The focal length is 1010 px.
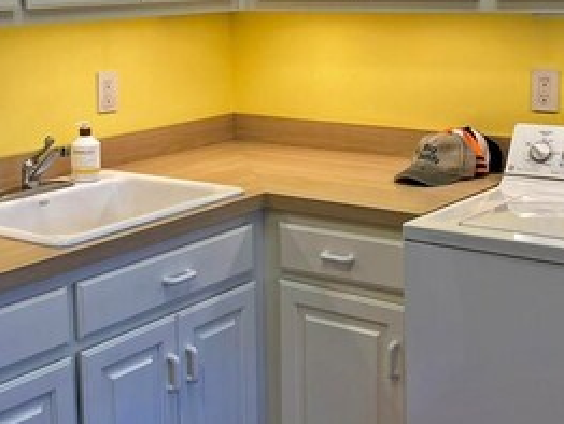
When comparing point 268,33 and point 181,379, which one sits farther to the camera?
point 268,33

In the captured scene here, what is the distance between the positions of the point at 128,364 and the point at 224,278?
0.35m

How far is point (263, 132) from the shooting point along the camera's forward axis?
3.31 meters

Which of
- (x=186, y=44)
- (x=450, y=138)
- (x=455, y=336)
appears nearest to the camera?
(x=455, y=336)

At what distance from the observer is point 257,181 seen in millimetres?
2708

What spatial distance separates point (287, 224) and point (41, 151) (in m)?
0.68

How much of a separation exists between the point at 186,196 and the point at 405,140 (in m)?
0.72

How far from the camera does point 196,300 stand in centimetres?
247

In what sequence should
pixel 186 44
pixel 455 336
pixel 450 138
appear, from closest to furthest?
pixel 455 336
pixel 450 138
pixel 186 44

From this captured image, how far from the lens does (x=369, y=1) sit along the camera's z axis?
2.67 m

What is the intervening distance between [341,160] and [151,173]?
55 cm

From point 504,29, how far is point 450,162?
42cm

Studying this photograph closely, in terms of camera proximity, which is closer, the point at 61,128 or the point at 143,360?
the point at 143,360

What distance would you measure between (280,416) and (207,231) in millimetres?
585

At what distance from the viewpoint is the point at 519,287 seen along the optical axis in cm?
207

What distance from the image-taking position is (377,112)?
305 cm

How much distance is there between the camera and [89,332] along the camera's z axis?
2191 millimetres

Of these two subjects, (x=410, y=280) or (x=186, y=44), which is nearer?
(x=410, y=280)

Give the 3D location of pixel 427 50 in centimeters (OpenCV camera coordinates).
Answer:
(43, -47, 291)

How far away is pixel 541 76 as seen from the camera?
272 centimetres

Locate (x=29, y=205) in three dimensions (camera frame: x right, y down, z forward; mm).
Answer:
(-638, -19, 2575)

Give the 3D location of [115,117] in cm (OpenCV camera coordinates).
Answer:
(-49, -28, 297)

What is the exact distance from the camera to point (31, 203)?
2.58m
